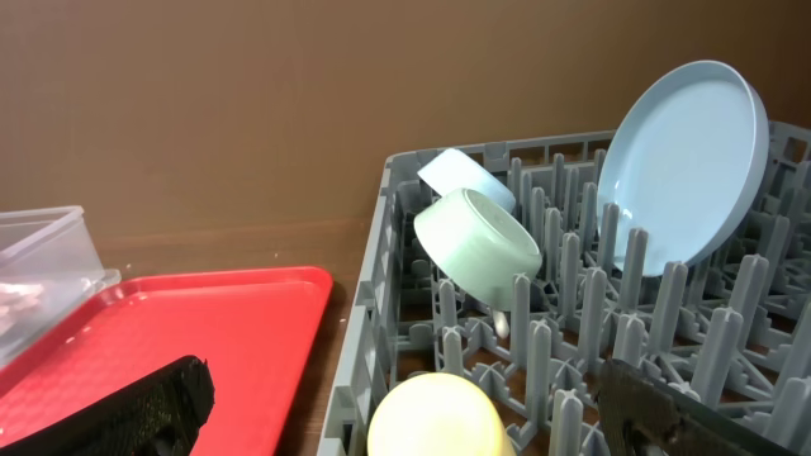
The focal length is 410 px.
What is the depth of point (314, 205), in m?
0.63
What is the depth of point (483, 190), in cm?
41.4
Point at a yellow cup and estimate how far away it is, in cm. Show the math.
Pixel: (435, 419)
Edges: (375, 414), (497, 414)
Size in the image = 497 - 375 = 122 px
True size ≈ 5.4 cm
Depth = focal length · true size / size in the image = 410 · 5.4 / 122 = 18.1 cm
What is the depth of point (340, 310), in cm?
42.9
